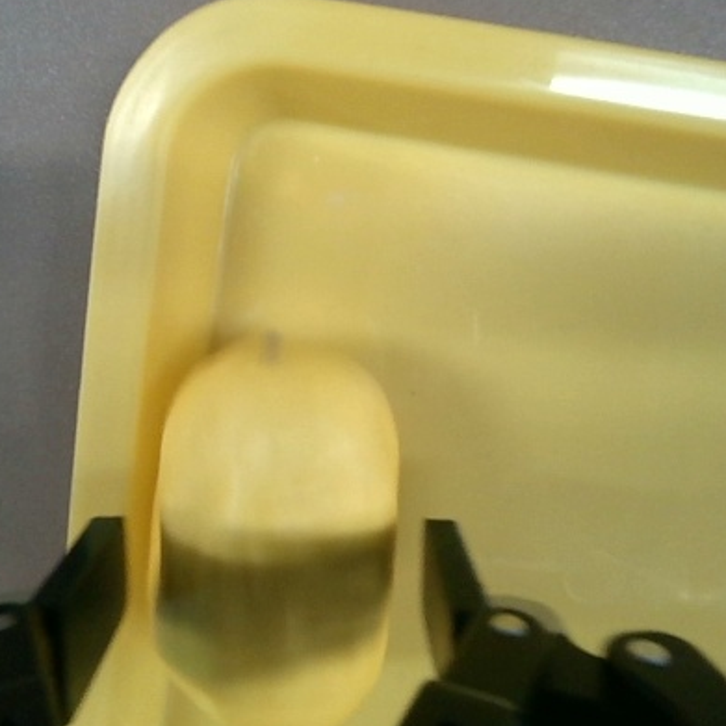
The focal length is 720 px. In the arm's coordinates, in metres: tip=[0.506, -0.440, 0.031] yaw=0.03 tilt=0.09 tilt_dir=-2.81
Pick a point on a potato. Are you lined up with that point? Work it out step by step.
Potato: pixel (275, 535)
Going straight down, the gripper lands at: (274, 582)
Gap right in the picture ≈ 0.002 m
Gap up in the picture ≈ 0.016 m
Picture right, in the arm's axes = (cos(yaw), sin(yaw)) = (cos(0.03), sin(0.03)) = (1.000, 0.030)
Picture up, in the arm's axes = (-sin(yaw), cos(yaw)) = (-0.030, 1.000)
Move = gap right × picture right + gap up × picture up = 0.002 × (1.000, 0.030) + 0.016 × (-0.030, 1.000) = (0.002, 0.016) m
Goal = tip + move = (0.506, -0.440) + (0.002, 0.016) = (0.508, -0.424) m
Length of the move = √(0.002² + 0.016²) = 0.016 m
Lined up (within 0.02 m)? 0.016 < 0.02, so yes
